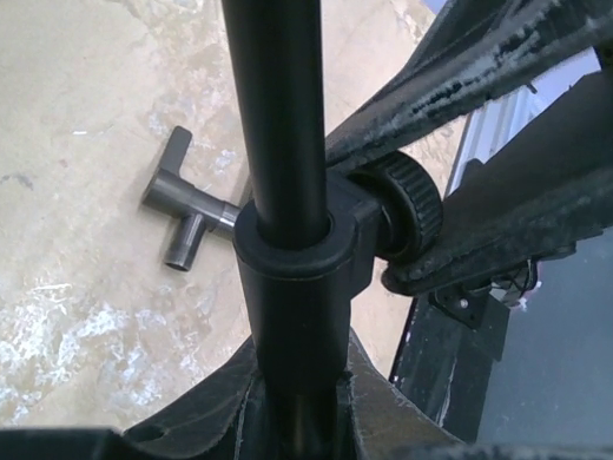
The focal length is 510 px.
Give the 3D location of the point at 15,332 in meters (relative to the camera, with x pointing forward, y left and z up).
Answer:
(0.323, 0.181, -0.064)

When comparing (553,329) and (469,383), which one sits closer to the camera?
(469,383)

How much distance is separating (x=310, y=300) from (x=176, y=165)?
344 millimetres

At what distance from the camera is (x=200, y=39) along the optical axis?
45.8 cm

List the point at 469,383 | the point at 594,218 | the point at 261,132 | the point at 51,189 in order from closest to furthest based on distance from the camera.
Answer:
the point at 261,132 → the point at 594,218 → the point at 51,189 → the point at 469,383

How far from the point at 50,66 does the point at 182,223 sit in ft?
0.484

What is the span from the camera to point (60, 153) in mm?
369

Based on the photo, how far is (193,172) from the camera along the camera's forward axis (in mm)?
416

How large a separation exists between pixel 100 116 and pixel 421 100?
0.360 m

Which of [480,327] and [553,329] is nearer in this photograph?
[480,327]

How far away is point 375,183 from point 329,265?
1.00 inches

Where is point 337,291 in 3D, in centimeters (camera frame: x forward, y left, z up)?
(7.8, -0.5, -1.0)

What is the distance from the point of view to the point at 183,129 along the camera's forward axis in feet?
1.359

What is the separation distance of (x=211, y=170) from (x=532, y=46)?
0.370 metres

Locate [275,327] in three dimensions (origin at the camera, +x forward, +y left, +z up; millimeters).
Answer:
(83, 5, -16)

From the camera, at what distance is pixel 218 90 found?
0.452 m

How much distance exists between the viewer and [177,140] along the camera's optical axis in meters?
0.408

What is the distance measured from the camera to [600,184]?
8.3 centimetres

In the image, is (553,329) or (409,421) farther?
(553,329)

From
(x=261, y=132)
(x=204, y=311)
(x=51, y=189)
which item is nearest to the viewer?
(x=261, y=132)

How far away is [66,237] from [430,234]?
320 millimetres

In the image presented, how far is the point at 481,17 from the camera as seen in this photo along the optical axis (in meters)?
0.103

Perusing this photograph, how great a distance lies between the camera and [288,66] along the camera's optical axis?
56 millimetres
